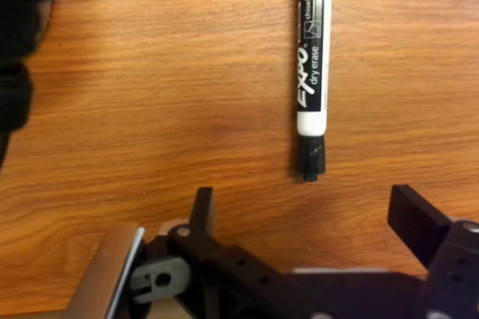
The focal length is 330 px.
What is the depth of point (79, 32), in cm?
18.7
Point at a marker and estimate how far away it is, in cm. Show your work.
Pixel: (316, 109)
Endpoints: (296, 90), (327, 91)
Span in pixels = √((327 - 296)² + (91 - 90)²) = 31 px
Physical span ≈ 1.8 cm
Depth = focal length · physical span / span in pixels = 330 · 1.8 / 31 = 19.2 cm
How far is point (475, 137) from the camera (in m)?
0.222
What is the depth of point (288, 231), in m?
0.224
